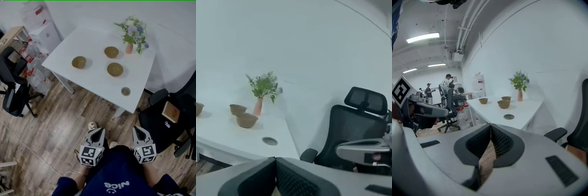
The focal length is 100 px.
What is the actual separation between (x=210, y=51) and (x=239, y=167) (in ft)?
3.65

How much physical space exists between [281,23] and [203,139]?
104.4 centimetres

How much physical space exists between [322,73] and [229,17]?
107.3cm

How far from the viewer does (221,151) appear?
0.815 ft

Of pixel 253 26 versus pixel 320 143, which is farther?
pixel 320 143

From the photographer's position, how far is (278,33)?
0.84 metres

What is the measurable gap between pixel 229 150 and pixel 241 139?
76 mm

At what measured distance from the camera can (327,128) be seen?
3.193ft

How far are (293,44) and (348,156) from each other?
917mm

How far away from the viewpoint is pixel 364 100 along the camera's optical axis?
2.631ft

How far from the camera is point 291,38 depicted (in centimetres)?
85.8

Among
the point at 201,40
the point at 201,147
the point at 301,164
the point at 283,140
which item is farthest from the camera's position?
the point at 201,40

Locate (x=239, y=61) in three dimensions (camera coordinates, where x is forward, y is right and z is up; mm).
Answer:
(790, -466, 338)

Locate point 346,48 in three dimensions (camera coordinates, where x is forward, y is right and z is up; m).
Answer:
(0.959, 0.538, 0.500)

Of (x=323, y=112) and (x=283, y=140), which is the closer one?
(x=283, y=140)

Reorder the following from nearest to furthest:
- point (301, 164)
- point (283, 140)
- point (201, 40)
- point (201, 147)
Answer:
point (301, 164), point (201, 147), point (283, 140), point (201, 40)

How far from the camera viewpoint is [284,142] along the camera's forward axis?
41.6 centimetres

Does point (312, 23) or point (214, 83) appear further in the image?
point (312, 23)

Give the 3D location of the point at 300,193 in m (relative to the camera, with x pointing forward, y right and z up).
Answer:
(0.060, 0.008, -0.072)

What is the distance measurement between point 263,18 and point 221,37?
17.07 inches

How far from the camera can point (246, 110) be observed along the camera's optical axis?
0.74 m

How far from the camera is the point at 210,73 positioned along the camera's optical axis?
2.438 feet

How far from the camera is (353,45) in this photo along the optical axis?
0.97m
